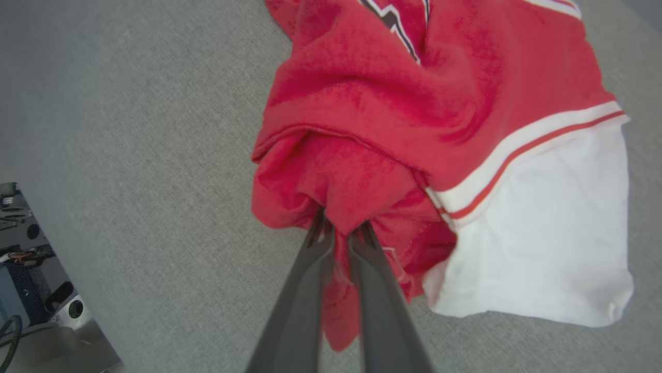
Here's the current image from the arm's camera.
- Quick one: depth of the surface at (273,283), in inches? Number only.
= 6.1
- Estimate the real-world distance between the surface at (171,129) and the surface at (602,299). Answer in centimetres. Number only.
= 28.5
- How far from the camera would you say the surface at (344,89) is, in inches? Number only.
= 3.8
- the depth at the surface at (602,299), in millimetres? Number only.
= 135
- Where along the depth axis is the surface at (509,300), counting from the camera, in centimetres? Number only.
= 14.1
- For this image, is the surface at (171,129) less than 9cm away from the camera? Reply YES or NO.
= NO
